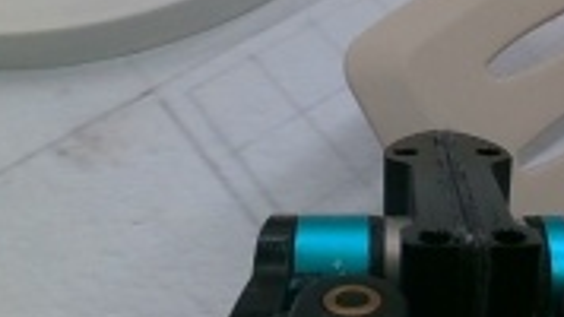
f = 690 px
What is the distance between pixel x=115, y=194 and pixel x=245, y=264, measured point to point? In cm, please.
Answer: 3.7 cm
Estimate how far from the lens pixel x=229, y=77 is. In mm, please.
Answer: 186 mm
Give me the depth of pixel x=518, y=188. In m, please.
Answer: 0.125 m
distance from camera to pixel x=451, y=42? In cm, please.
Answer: 13.1 cm
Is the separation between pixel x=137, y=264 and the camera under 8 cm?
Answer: nope
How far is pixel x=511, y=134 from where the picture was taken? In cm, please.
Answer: 12.9 cm
